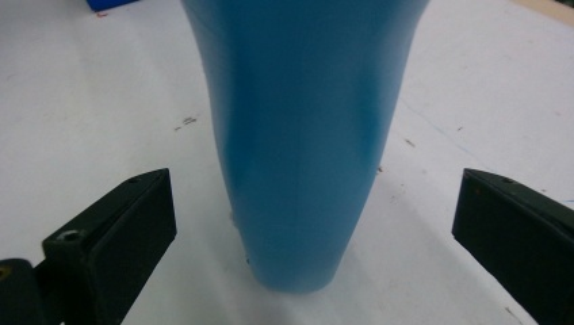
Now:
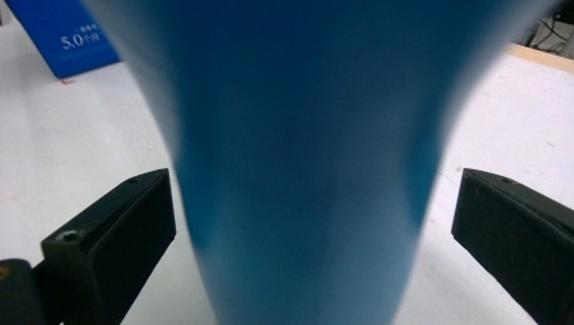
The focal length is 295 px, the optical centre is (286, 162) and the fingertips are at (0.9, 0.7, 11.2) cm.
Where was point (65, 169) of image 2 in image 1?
[106, 97]
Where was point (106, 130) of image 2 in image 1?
[140, 64]
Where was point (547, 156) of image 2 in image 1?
[549, 124]
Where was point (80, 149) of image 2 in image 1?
[118, 80]
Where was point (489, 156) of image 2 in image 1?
[492, 119]
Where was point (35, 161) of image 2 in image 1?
[82, 88]
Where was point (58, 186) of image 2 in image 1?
[101, 111]
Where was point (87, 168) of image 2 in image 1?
[125, 97]
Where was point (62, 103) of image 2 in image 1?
[99, 36]
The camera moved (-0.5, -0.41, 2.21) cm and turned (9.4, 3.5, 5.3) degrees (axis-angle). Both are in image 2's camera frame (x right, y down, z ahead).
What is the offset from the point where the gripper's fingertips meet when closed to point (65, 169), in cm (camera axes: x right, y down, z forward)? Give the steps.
Same point in image 1: (106, 97)
Lens distortion: small
Without the rotation = (106, 97) rotated by (-9.4, -3.5, -5.3) degrees = (81, 163)
Disparity in x = 81 − 65 = 16 px
Pixels from centre = 81 − 286 = -205 px
Depth = (focal length × move right − pixels from centre × move ahead) / disparity = (295 × (-0.5) − (-205) × 2.21) / 16 = (-147.5 − (-453.05)) / 16 = 305.55 / 16 = 19.1 cm
Right of the camera = (x − centre x) × depth / focal length = (65 − 286) × 19.1 / 295 = -14.3 cm
Down from the camera = (y − centre y) × depth / focal length = (169 − 162) × 19.1 / 295 = 0.5 cm
Offset = (right, down, depth) − fingertips = (-14.3, 0.5, 19.1) − (0.9, 0.7, 11.2) = (-15.2, -0.2, 7.9) cm
Is that point where the fingertips would close? no
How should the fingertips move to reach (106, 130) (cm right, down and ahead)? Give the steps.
Same point in image 1: (140, 64)
Lens distortion: small
Without the rotation = (140, 64) rotated by (-9.4, -3.5, -5.3) degrees = (116, 127)
Disparity in x = 116 − 106 = 10 px
Pixels from centre = 116 − 286 = -170 px
Depth = (focal length × move right − pixels from centre × move ahead) / disparity = (295 × (-0.5) − (-170) × 2.21) / 10 = (-147.5 − (-375.7)) / 10 = 228.2 / 10 = 22.8 cm
Right of the camera = (x − centre x) × depth / focal length = (106 − 286) × 22.8 / 295 = -13.9 cm
Down from the camera = (y − centre y) × depth / focal length = (130 − 162) × 22.8 / 295 = -2.5 cm
Offset = (right, down, depth) − fingertips = (-13.9, -2.5, 22.8) − (0.9, 0.7, 11.2) = (-14.8, -3.2, 11.6) cm
Is that point where the fingertips would close? no
